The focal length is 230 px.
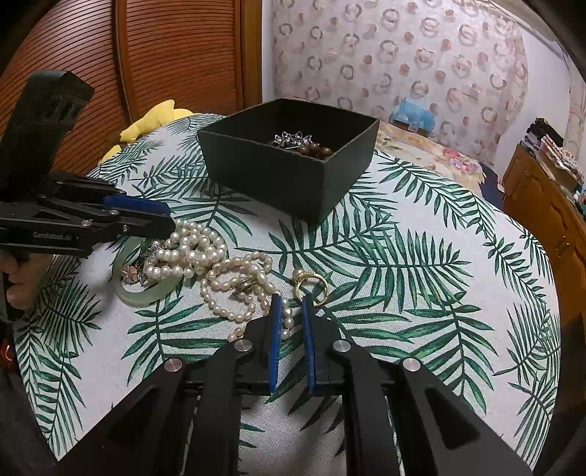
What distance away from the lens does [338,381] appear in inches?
2.61

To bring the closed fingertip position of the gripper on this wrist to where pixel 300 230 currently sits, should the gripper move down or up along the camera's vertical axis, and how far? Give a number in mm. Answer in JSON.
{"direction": "up", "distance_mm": 49}

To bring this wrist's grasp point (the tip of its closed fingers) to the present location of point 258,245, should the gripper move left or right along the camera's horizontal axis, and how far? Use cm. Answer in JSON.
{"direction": "left", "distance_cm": 2.4}

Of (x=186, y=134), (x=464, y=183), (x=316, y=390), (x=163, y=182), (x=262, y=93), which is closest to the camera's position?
(x=316, y=390)

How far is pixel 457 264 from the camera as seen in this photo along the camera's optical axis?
0.482 feet

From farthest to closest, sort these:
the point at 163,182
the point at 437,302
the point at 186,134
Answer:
the point at 186,134
the point at 163,182
the point at 437,302

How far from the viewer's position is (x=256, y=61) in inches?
63.84

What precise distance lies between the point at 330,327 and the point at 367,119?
0.203m

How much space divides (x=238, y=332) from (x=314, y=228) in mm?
94

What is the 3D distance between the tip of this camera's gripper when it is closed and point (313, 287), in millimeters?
19

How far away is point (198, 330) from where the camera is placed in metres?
0.119

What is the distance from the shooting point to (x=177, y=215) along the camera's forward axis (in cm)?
18.2

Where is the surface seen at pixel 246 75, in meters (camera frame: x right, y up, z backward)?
(-0.277, 1.054, -1.067)

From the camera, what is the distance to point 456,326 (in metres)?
0.115

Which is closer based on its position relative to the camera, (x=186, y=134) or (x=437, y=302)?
(x=437, y=302)

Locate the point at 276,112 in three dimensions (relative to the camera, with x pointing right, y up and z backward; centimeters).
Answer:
(-1.9, 16.5, -24.0)

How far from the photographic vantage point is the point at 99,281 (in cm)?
13.6

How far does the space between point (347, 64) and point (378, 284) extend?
2.083 m

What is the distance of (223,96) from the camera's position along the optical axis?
102.7 centimetres

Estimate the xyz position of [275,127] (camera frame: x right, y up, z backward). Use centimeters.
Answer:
(-2.0, 15.0, -25.4)

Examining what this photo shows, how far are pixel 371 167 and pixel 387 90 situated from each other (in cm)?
186.3

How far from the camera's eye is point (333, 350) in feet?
0.250

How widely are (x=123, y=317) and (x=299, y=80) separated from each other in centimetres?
230.4

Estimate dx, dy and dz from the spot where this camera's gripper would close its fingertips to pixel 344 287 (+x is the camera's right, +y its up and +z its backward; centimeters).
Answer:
(3.2, 1.1, -0.9)

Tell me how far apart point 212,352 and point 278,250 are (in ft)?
0.265

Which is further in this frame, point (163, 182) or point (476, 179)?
point (476, 179)

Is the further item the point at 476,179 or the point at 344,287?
the point at 476,179
